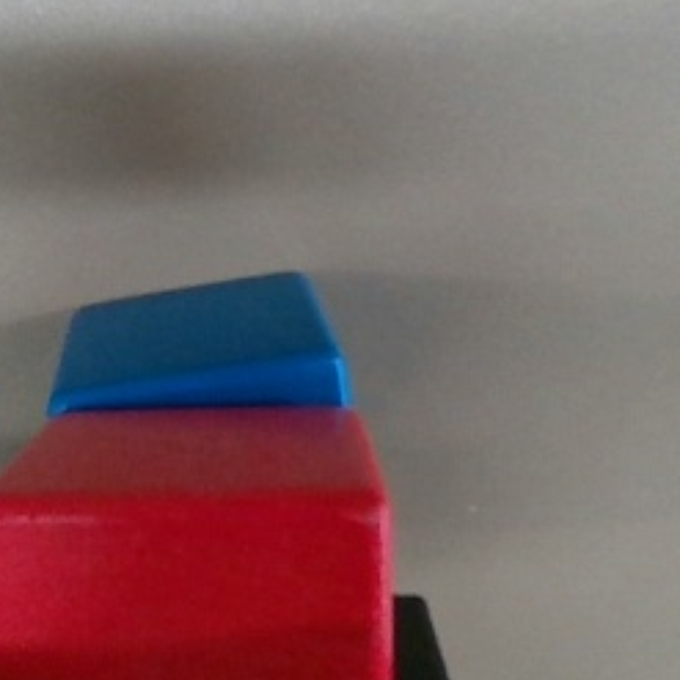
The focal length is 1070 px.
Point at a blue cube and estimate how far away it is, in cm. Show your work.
Location: (207, 342)
Opposite edges: (65, 349), (337, 339)
Size in pixels = √((337 − 65)² + (349 − 339)²) = 272 px
True size ≈ 5.0 cm
Distance from the camera = focal length × true size ÷ size in pixels = 1070 × 5.0 ÷ 272 = 19.7 cm
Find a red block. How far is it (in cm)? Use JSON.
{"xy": [183, 673], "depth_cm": 12.8}
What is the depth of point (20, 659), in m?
0.127
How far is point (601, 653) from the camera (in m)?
0.250
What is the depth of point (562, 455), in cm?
23.6
